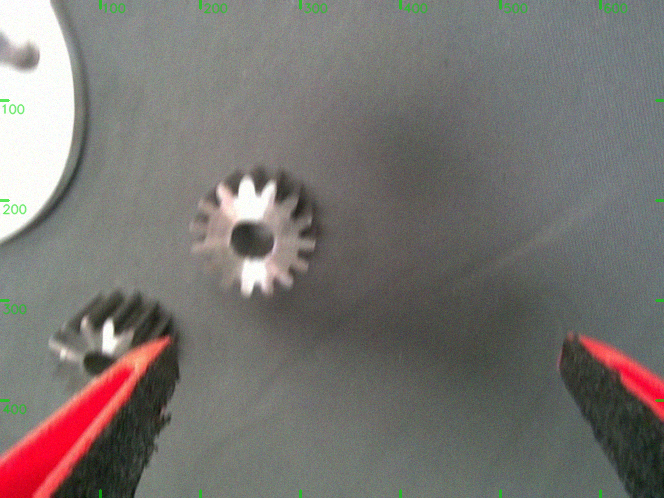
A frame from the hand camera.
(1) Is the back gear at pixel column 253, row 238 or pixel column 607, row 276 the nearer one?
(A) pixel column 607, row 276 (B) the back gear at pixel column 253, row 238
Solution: (B) the back gear at pixel column 253, row 238
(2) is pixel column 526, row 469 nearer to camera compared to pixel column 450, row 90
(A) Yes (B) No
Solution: (B) No
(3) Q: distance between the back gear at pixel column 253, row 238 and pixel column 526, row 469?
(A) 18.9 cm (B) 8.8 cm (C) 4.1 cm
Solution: (A) 18.9 cm
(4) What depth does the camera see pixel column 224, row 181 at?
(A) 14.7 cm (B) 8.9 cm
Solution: (A) 14.7 cm
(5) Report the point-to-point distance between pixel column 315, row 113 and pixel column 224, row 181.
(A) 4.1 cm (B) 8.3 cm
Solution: (A) 4.1 cm
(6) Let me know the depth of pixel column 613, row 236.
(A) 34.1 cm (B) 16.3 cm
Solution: (B) 16.3 cm
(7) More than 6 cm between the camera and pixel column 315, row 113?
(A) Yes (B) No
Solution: (A) Yes
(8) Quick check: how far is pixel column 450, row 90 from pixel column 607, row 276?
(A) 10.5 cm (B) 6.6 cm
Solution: (A) 10.5 cm
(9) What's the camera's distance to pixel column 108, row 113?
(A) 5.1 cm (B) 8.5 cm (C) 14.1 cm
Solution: (C) 14.1 cm
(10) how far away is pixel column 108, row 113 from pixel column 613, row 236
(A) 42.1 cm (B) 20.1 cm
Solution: (B) 20.1 cm
